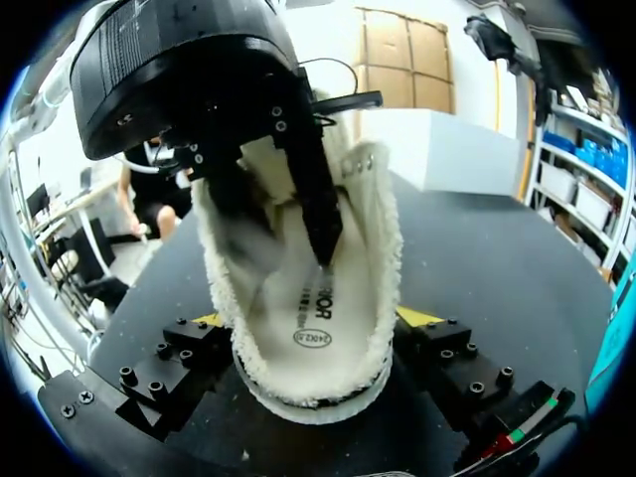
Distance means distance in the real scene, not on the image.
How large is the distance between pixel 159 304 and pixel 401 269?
8.11 inches

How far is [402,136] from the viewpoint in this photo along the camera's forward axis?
357mm

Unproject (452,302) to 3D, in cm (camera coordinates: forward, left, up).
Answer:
(12.7, -9.9, -5.0)

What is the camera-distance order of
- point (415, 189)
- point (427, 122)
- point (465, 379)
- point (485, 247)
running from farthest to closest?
point (415, 189) > point (427, 122) > point (485, 247) > point (465, 379)

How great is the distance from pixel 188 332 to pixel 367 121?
0.627m

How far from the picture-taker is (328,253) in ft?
0.383

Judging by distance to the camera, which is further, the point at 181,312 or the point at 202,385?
the point at 181,312

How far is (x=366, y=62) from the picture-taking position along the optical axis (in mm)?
1010

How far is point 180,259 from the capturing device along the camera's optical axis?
0.602ft

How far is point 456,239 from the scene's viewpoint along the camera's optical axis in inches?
7.79

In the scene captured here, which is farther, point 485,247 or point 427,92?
point 427,92

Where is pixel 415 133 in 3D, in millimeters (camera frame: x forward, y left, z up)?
(307, -168, 177)

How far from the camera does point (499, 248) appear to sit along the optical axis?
0.577 feet

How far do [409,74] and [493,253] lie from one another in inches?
59.34

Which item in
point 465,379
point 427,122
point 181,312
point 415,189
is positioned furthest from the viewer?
point 415,189

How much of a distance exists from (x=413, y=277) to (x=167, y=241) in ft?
0.900

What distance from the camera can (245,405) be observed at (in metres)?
0.076

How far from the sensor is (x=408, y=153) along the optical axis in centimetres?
34.8

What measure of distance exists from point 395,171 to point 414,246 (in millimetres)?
284

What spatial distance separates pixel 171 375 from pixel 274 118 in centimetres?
11.1

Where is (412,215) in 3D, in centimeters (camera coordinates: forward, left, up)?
(25.1, -12.0, 2.6)

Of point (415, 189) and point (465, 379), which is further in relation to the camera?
point (415, 189)

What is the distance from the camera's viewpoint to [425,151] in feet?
0.959
